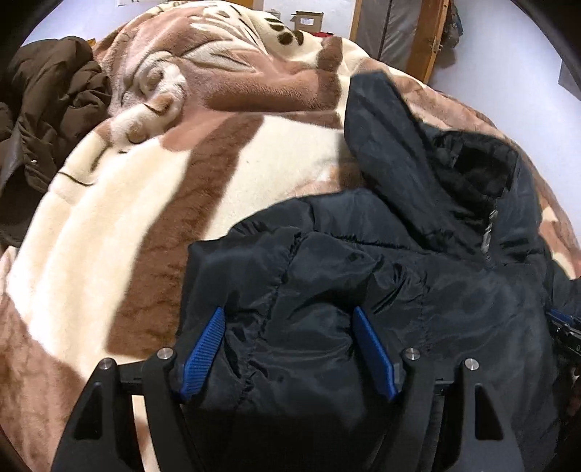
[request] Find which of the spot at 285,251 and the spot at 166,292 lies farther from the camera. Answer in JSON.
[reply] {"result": "spot at 166,292"}
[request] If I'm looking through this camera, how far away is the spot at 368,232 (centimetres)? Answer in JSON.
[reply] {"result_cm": 14.7}
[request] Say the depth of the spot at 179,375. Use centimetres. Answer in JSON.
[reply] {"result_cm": 6.1}
